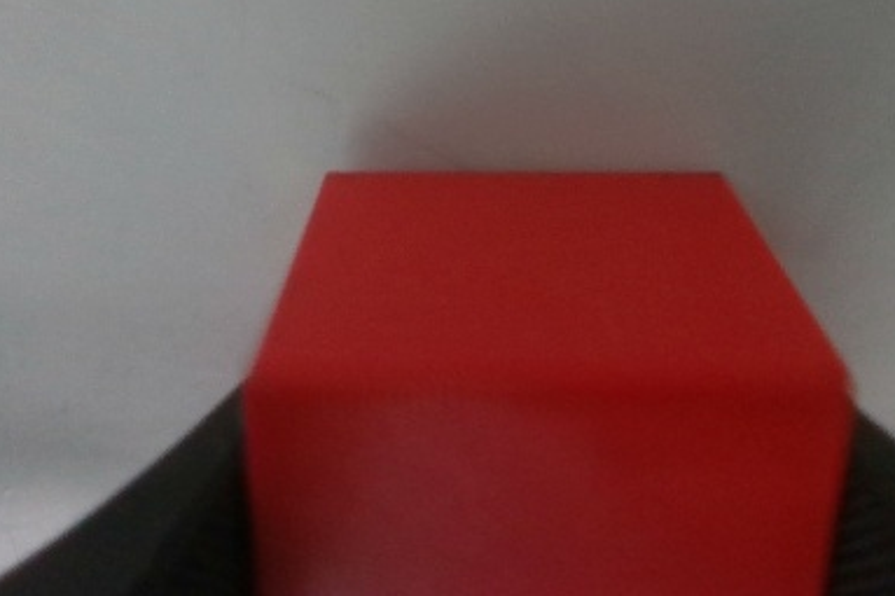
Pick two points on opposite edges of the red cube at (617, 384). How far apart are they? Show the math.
True size ≈ 5.0 cm
Edges: (246, 384), (849, 384)
Apparent size = 849 - 246 = 603 px
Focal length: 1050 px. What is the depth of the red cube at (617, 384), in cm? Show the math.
Depth = focal length × true size / apparent size = 1050 × 5.0 / 603 = 8.7 cm
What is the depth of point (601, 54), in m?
0.129
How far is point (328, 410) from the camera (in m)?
0.087
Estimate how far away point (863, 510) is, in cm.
9.2
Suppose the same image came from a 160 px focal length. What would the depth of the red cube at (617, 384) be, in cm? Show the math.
Depth = focal length × true size / apparent size = 160 × 5.0 / 603 = 1.3 cm
